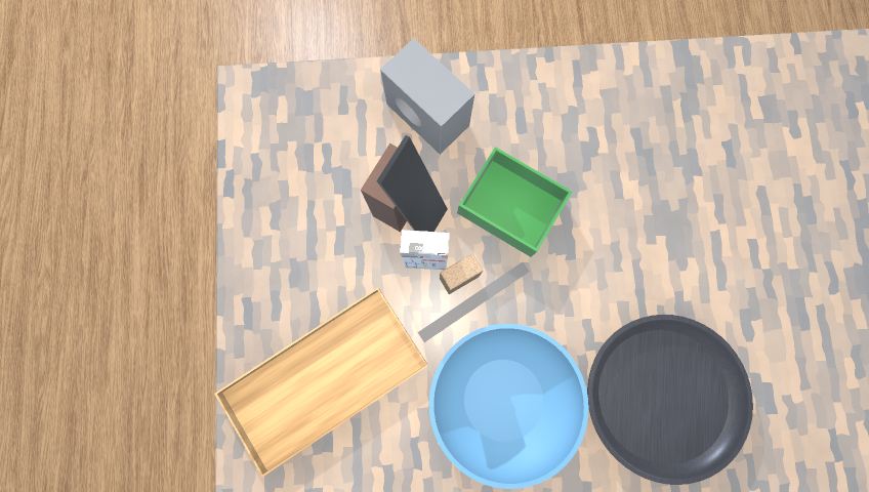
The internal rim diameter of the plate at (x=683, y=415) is 14.3 cm.
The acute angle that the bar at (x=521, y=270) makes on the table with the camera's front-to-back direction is 55 deg.
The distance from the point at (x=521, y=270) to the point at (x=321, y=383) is 22.1 cm.
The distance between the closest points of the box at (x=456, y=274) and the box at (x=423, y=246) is 0.4 cm.
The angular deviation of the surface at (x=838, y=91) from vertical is 90 deg.
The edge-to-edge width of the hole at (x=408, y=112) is 3.7 cm.
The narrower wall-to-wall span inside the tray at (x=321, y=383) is 8.4 cm.
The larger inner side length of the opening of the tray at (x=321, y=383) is 17.5 cm.
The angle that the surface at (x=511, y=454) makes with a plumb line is 55 deg.
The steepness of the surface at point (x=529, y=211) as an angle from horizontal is 0 deg.
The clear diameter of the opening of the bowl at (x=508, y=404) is 13.2 cm.
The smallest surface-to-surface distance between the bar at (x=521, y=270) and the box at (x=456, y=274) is 1.2 cm.
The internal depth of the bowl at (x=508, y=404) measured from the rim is 3.4 cm.
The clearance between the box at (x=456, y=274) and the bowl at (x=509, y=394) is 4.2 cm.
